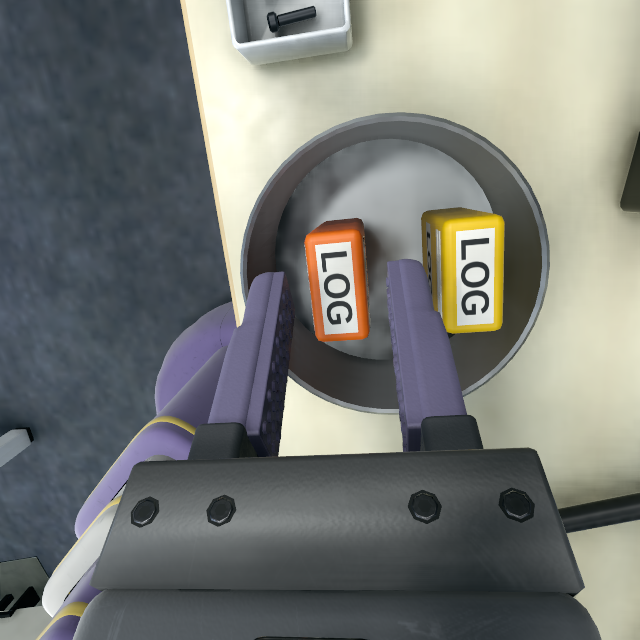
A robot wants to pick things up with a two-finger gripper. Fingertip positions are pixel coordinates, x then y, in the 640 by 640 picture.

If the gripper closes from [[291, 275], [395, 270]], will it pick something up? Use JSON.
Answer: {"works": true}

